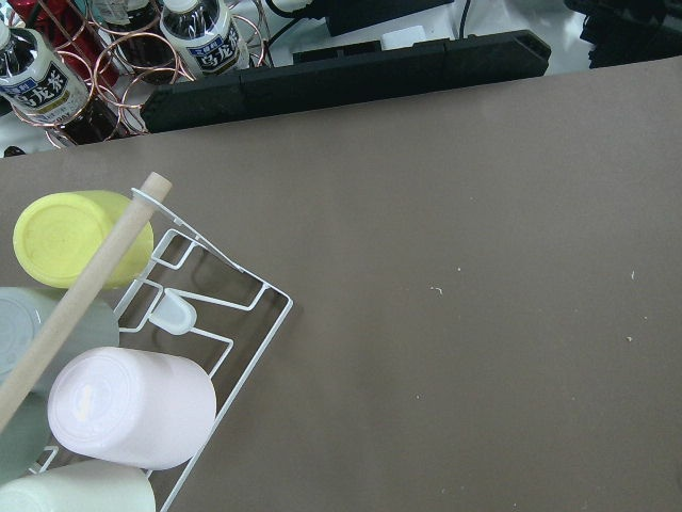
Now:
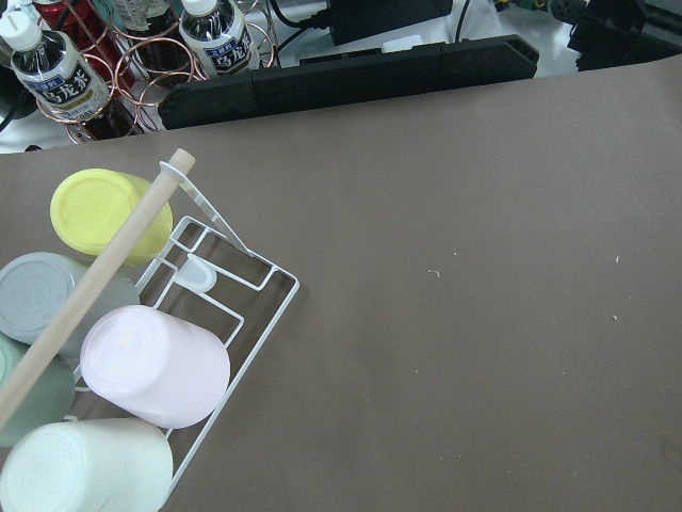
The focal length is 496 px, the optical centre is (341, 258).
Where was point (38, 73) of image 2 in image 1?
[9, 75]
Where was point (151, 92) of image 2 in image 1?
[136, 88]
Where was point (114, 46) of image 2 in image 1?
[95, 39]
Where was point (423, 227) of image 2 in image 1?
[425, 240]
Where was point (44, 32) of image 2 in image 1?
[12, 31]
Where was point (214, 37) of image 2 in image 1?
[198, 35]
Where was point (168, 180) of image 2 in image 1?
[142, 208]
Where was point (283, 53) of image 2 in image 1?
[276, 46]
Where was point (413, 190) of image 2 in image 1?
[415, 199]
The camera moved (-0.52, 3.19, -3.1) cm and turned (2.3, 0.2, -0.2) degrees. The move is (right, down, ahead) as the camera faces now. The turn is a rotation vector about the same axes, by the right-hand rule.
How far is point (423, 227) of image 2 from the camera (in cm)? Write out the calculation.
Match in image 1: (425, 240)
Lens distortion: small
Corrected for the turn = (425, 240) rotated by (-2.3, -0.2, 0.2) degrees = (423, 260)
Disparity in y = 260 - 227 = 33 px
Pixels from centre = 260 - 258 = 2 px
Depth = (focal length * move down - pixels from centre * move ahead) / disparity = (496 * 3.19 - 2 * (-3.1)) / 33 = (1582.24 - (-6.2)) / 33 = 1588.44 / 33 = 48.1 cm
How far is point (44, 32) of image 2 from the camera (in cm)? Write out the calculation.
Match in image 1: (12, 31)
Lens distortion: small
Corrected for the turn = (12, 31) rotated by (-2.3, -0.2, 0.2) degrees = (16, 53)
Disparity in x = 16 - 44 = -28 px
Pixels from centre = 16 - 341 = -325 px
Depth = (focal length * move right - pixels from centre * move ahead) / disparity = (496 * (-0.52) - (-325) * (-3.1)) / (-28) = (-257.92 - 1007.5) / (-28) = -1265.42 / (-28) = 45.2 cm
